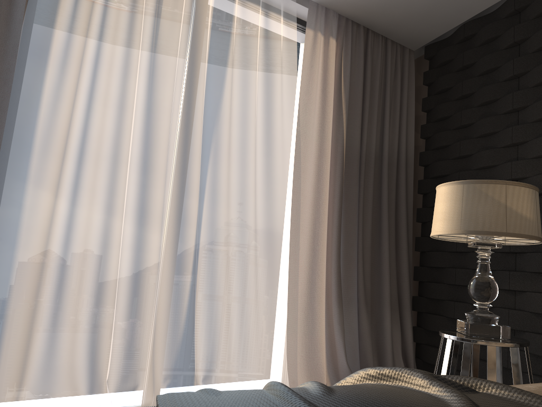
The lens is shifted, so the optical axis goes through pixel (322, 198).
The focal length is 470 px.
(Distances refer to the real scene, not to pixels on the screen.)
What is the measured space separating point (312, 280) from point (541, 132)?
1.51 meters

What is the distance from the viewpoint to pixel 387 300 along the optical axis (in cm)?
294

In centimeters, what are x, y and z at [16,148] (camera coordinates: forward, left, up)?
(198, 130, 22)

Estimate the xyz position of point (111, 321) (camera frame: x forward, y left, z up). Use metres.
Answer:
(2.11, 0.95, -0.56)

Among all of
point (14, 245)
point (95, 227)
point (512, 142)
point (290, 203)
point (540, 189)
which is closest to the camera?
point (14, 245)

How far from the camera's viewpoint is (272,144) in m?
2.74

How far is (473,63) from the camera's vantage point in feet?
9.72

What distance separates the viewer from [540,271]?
2307 millimetres

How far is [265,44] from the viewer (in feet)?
9.17

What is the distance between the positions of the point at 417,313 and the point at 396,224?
24.5 inches

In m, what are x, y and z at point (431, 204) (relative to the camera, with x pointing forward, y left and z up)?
(3.11, -0.73, -0.04)

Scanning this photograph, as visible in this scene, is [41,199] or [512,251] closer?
[41,199]

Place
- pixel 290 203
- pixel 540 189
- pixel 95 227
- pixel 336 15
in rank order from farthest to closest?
pixel 336 15 > pixel 290 203 > pixel 540 189 > pixel 95 227

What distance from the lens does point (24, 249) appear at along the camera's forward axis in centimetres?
195

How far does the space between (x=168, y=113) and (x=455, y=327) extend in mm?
2043

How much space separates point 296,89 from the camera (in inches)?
113

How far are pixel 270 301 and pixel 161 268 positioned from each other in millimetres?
657

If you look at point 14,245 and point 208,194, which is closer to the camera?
point 14,245

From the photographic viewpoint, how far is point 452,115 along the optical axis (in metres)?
3.07

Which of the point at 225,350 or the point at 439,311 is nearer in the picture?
the point at 225,350

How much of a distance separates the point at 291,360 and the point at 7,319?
143cm

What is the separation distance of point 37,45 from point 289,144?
1362mm

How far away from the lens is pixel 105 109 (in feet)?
7.19
